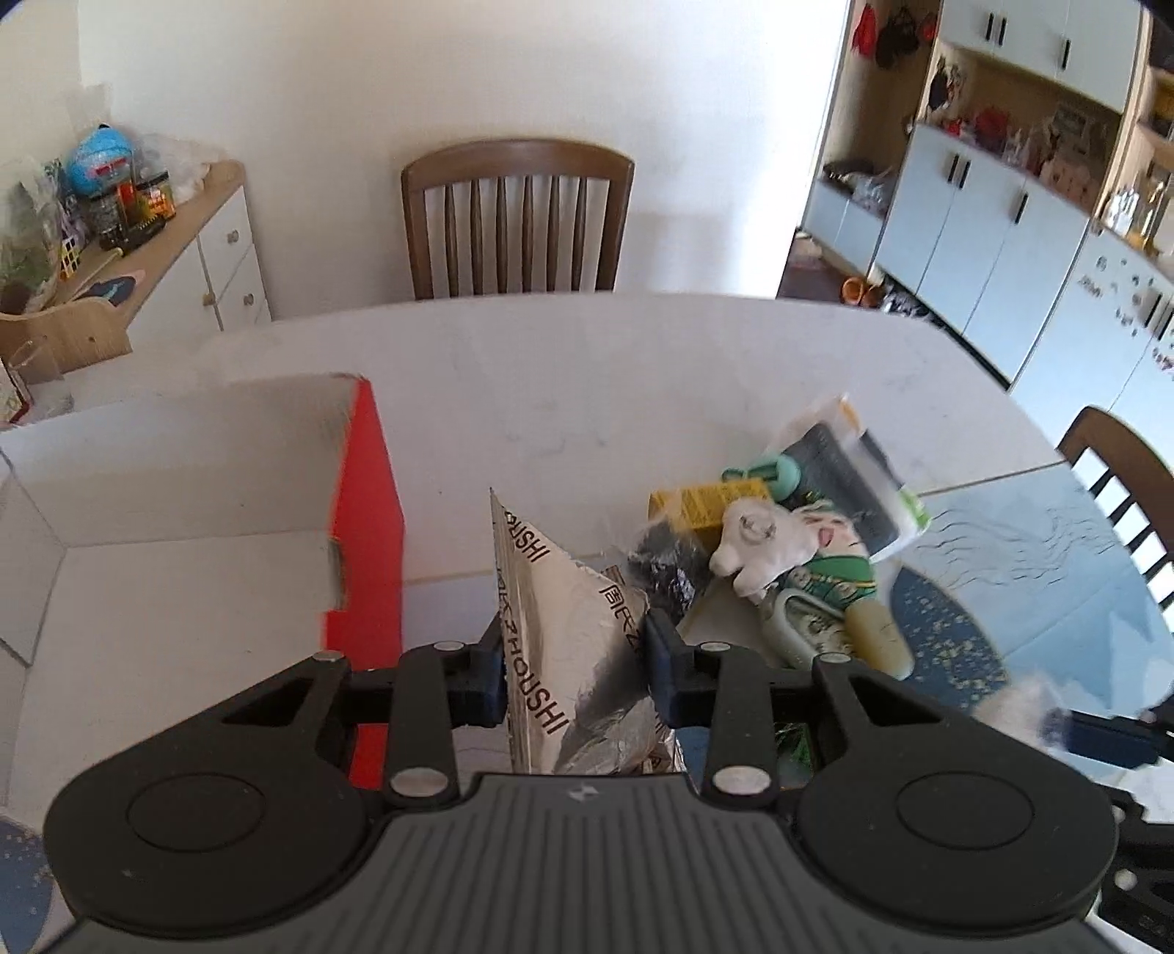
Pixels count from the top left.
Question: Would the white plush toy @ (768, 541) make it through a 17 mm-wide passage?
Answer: No.

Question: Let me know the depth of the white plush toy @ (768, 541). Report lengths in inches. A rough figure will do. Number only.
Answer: 11

